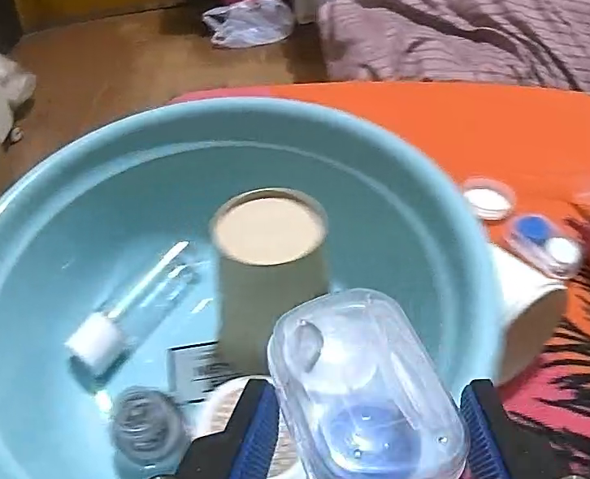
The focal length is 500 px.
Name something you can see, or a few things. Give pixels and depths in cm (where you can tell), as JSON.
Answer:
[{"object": "small round grey tin", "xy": [143, 422], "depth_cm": 23.7}, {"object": "white cap", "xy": [95, 343], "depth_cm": 26.8}, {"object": "clear plastic case", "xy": [370, 402]}, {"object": "upright beige paper tube", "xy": [271, 288], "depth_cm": 23.0}]

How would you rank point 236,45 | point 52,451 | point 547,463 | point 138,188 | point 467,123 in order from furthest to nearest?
1. point 236,45
2. point 467,123
3. point 138,188
4. point 52,451
5. point 547,463

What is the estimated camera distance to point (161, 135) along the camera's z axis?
0.993ft

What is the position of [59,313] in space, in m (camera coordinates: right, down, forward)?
(-0.145, 0.043, 0.278)

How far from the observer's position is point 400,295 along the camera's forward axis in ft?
0.86

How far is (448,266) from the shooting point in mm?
224

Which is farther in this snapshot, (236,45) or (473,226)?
(236,45)

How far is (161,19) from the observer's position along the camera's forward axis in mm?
2161

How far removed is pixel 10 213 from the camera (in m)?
0.25

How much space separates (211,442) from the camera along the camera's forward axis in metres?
0.09

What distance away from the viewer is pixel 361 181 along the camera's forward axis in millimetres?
281

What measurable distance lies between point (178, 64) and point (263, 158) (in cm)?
166.3

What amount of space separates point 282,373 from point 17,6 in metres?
2.90

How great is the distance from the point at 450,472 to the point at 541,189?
0.34 meters

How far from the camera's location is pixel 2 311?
0.774 feet

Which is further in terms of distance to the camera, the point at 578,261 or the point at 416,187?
the point at 578,261

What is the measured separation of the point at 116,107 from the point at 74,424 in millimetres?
1540

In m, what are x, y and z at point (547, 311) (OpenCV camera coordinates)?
(0.132, 0.038, 0.236)
